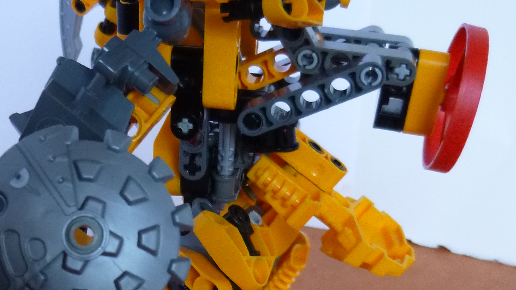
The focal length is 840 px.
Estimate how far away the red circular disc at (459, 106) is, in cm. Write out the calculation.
Edge pixels: (477, 26), (438, 171)
Actual size: about 4.1 cm
Apparent size = sqrt((477 - 438)^2 + (171 - 26)^2) = 150 px
Distance from the camera = focal length * actual size / apparent size = 840 * 4.1 / 150 = 23.0 cm
